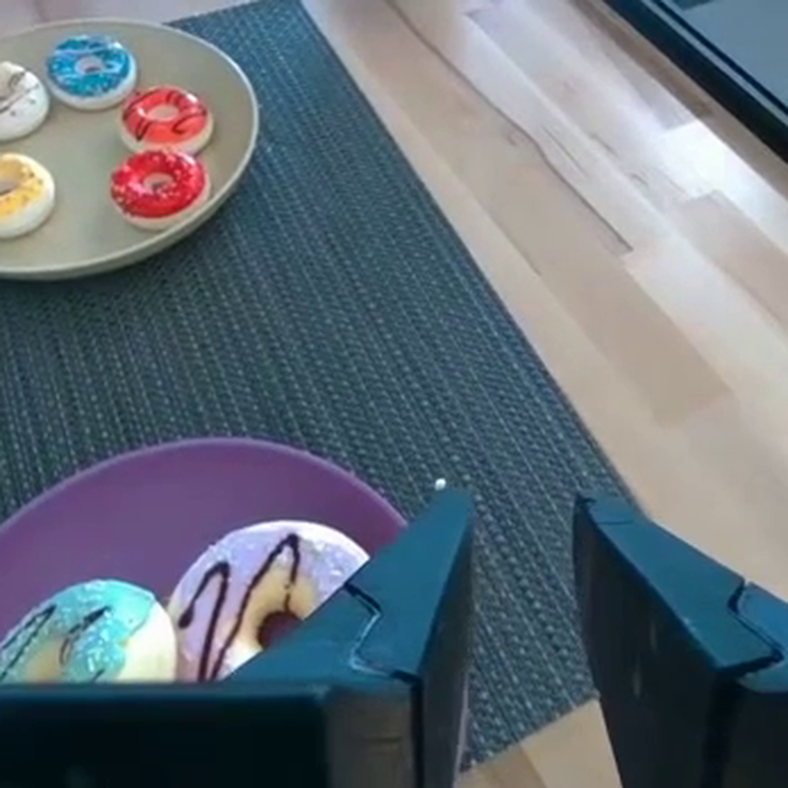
What's the distance to the blue donut at <89, 64> from the camera position?
A. 84.4 centimeters
B. 21.6 centimeters
C. 10.9 centimeters
D. 42.7 centimeters
D.

The purple plate or the red mini donut at <160, 180>: which one is farther away from the camera?
A. the purple plate
B. the red mini donut
B.

Let me check the distance from the blue donut at <89, 64> to the purple plate at <123, 523>.
A. 17.0 centimeters
B. 5.8 centimeters
C. 9.9 centimeters
D. 29.1 centimeters
D.

How wide is the red mini donut at <160, 180>, for grasping purposes?
A. 15.2 centimeters
B. 4.8 centimeters
C. 7.0 centimeters
D. 10.3 centimeters
B.

Quick check: width of the orange mini donut at <164, 114>?
A. 4.8 centimeters
B. 2.4 centimeters
A.

